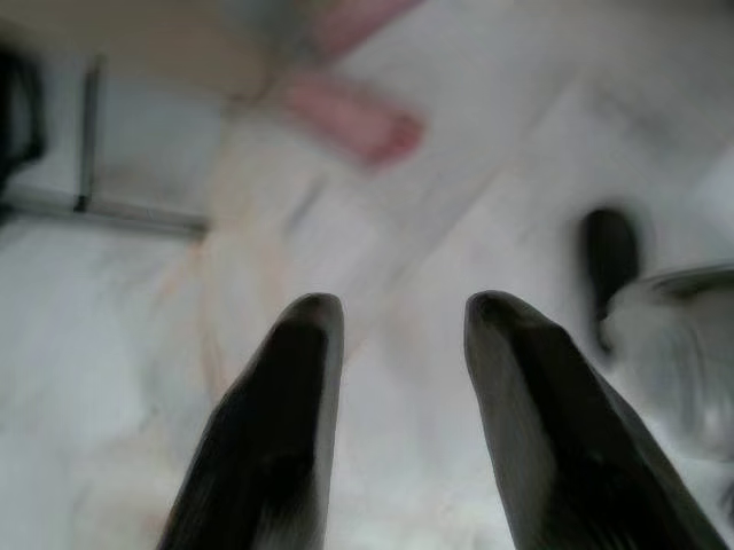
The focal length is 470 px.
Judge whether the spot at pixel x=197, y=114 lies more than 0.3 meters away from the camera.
yes
